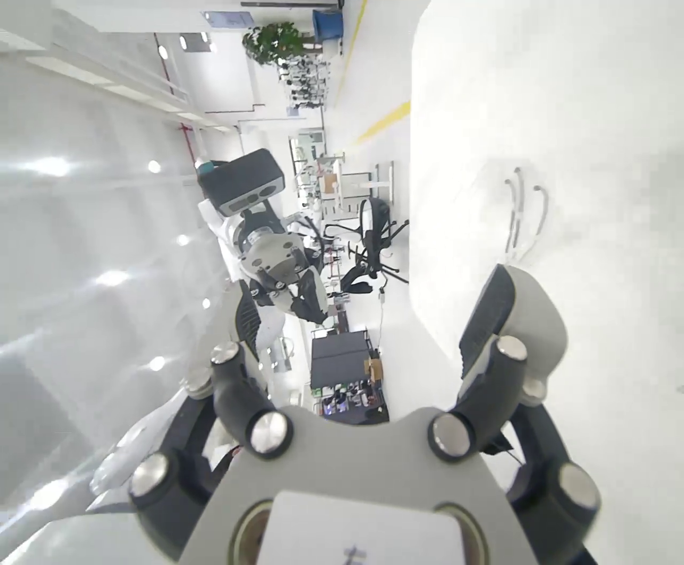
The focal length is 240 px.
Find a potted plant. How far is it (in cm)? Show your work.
Position in the image: (267, 44)
Endpoints: (246, 51), (300, 33)
Size in pixels = √((300 - 246)² + (51 - 33)²) = 57 px
True size ≈ 106.4 cm
Depth = focal length × true size / size in pixels = 240 × 106.4 / 57 = 448.0 cm
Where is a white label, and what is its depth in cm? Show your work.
Position in the image: (310, 528)
Endpoints: (266, 528), (459, 528)
Size in pixels = 459 - 266 = 193 px
True size ≈ 3.6 cm
Depth = focal length × true size / size in pixels = 240 × 3.6 / 193 = 4.5 cm
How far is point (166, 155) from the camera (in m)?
5.194
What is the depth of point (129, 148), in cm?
445.8
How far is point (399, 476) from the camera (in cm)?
5.2
